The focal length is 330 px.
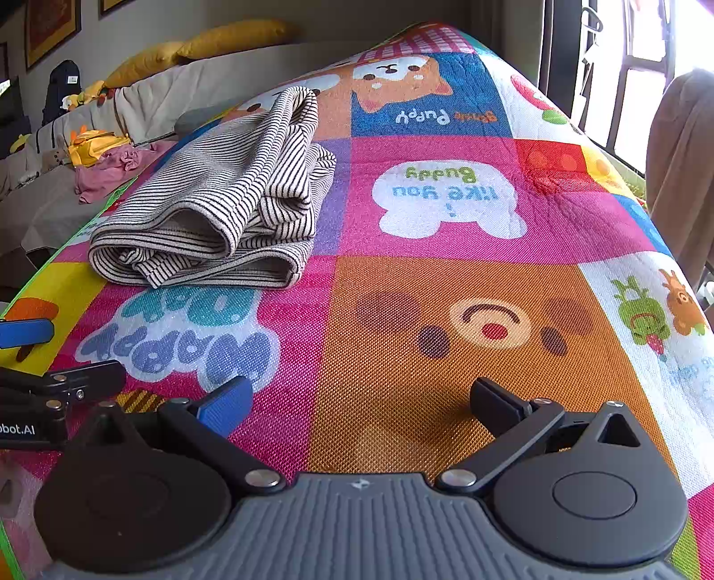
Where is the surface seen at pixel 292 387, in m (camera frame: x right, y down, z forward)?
(-0.033, 0.042, 0.157)

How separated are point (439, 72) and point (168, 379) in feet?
1.538

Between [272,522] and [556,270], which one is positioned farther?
[556,270]

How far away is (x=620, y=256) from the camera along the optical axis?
0.221 metres

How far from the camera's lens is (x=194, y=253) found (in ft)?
0.614

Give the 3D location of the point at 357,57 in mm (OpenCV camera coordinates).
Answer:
(-6, -440, 484)

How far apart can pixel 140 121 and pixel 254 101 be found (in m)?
1.070

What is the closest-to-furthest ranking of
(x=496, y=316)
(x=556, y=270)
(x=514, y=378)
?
1. (x=514, y=378)
2. (x=496, y=316)
3. (x=556, y=270)

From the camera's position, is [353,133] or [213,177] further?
[353,133]

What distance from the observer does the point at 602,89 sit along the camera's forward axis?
79.88 inches

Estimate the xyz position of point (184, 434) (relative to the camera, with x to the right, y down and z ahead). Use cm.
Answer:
(-4.3, 3.3, 6.9)

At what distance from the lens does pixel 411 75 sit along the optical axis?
0.374m

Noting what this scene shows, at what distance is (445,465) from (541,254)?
194 millimetres

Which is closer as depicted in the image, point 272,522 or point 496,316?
point 272,522

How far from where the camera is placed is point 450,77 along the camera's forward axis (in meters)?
0.367

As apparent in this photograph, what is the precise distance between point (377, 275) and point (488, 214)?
0.139 meters

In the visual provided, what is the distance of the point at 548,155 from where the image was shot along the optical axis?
324mm

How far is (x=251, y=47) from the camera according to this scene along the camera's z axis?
0.855 m

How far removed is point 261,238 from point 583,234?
0.270m

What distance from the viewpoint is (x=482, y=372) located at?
16.1cm

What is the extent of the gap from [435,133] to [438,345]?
10.97 inches

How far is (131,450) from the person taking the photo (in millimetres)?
55

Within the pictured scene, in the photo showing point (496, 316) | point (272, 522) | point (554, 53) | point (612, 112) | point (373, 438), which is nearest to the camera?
point (272, 522)
